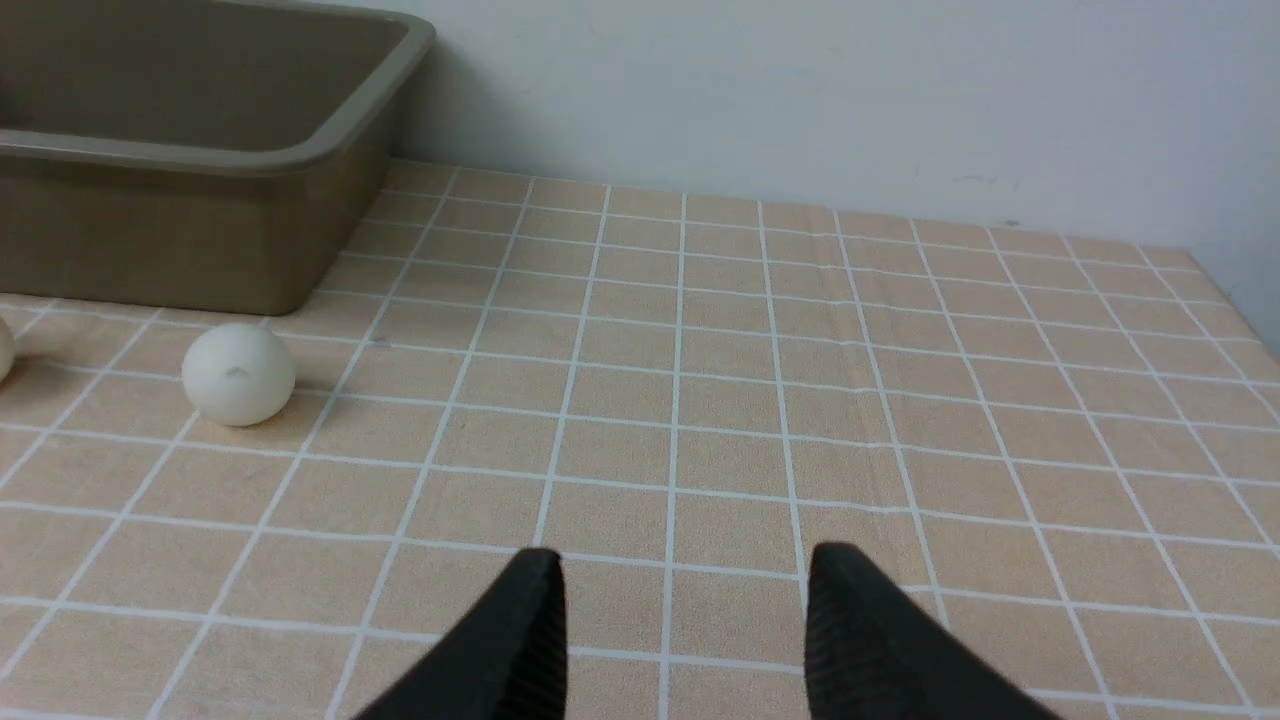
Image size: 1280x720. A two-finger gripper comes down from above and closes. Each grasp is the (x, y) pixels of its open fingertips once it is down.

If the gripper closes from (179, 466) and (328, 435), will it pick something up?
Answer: No

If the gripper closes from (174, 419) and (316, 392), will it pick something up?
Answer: Yes

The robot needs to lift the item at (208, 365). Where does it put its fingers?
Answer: [[150, 391], [341, 418]]

